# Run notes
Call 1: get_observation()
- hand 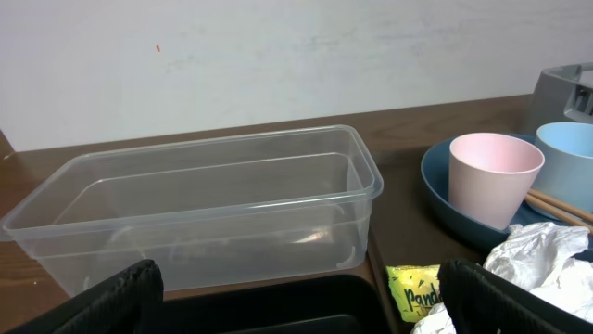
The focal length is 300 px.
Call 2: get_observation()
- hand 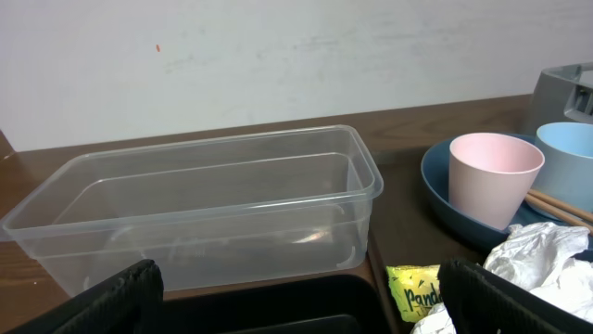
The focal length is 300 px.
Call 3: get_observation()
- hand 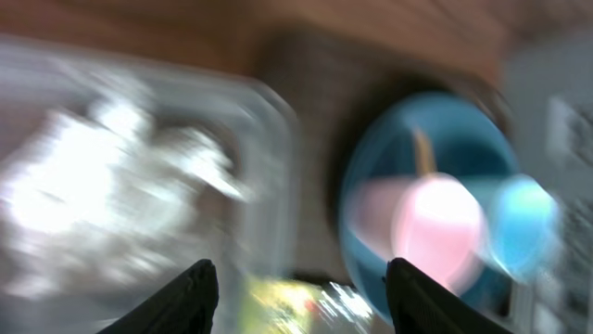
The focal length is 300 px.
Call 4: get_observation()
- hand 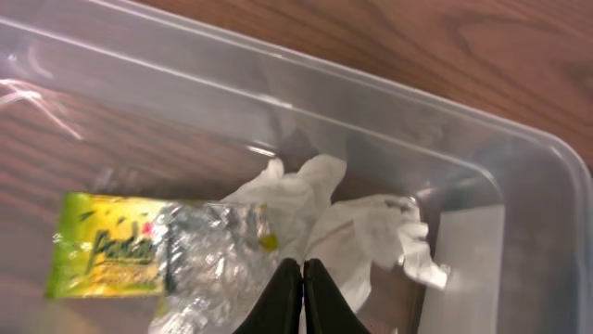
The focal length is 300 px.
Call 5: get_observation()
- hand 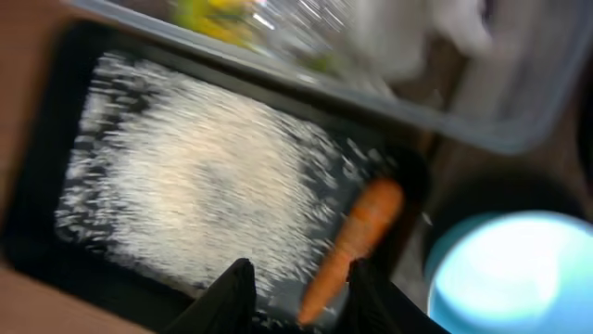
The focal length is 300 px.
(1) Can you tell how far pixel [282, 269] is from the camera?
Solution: 238mm
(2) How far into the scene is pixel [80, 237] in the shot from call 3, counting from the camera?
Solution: 201mm
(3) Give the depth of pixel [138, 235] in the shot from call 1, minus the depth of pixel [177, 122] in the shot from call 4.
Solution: 34mm
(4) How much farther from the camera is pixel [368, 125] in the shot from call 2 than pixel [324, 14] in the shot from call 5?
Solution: 340mm
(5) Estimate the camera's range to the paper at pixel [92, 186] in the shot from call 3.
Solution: 203mm
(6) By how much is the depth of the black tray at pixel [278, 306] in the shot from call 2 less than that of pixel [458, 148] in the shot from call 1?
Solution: 60mm
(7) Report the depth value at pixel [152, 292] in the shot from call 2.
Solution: 90mm
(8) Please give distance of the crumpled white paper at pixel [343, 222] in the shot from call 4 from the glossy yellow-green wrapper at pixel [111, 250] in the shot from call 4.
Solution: 119mm
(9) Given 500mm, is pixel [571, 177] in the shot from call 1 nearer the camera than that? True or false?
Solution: True
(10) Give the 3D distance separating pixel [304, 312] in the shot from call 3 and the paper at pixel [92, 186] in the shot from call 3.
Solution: 195mm
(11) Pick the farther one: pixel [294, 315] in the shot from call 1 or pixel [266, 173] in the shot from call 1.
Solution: Pixel [266, 173] in the shot from call 1
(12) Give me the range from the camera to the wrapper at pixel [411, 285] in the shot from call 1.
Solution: 259mm
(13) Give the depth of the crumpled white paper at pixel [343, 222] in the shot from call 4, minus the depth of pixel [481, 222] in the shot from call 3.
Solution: -71mm
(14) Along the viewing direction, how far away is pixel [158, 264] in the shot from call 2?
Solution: 254mm
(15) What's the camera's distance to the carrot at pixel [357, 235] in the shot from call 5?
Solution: 208mm
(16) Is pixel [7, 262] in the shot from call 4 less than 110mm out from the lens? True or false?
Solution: False
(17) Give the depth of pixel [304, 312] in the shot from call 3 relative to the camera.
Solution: 263mm
